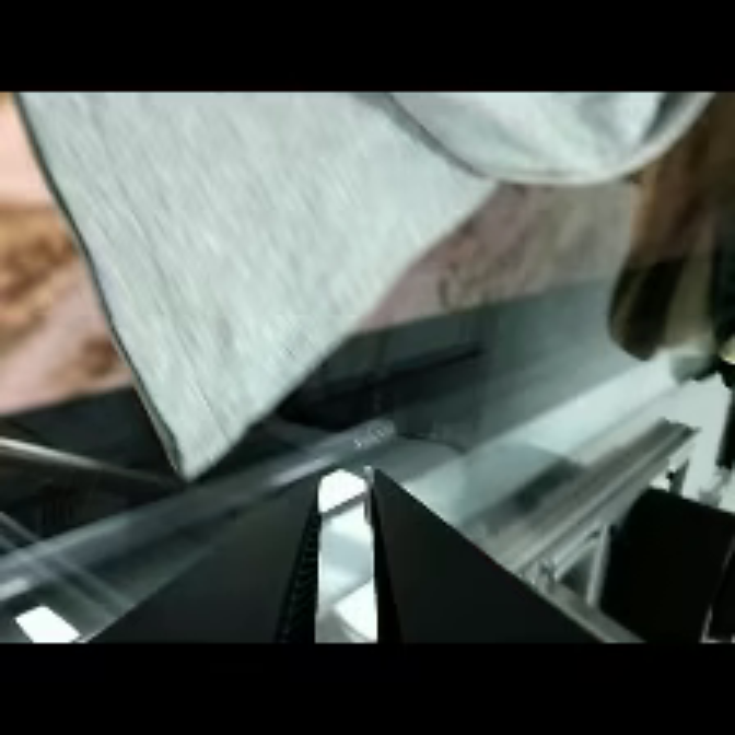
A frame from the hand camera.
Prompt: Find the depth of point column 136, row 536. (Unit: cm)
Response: Around 23.4 cm

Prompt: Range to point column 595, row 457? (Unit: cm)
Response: Around 52.0 cm

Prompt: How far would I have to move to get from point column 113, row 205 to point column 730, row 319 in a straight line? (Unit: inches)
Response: Around 25.5 in

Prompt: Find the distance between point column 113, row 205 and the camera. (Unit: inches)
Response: Around 6.9 in

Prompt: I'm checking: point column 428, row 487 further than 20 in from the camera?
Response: No

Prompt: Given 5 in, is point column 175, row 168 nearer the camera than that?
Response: No

